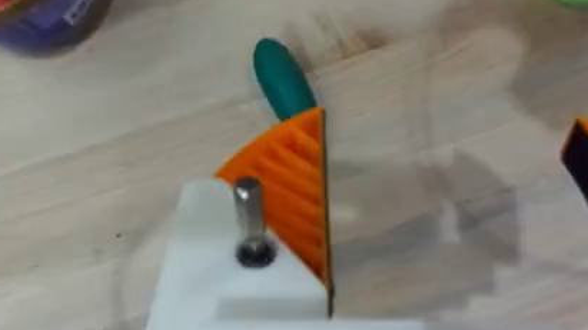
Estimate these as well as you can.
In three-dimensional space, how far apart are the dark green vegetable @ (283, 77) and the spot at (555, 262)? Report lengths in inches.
9.9
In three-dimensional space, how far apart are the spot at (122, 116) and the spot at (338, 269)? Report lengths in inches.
8.5
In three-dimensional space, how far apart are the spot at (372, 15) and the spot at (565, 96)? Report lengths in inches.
6.9
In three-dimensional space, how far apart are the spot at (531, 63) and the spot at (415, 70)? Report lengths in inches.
3.9
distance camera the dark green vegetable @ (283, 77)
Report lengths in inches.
15.7
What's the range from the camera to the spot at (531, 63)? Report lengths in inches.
16.8
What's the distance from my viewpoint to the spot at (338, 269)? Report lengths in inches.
15.9
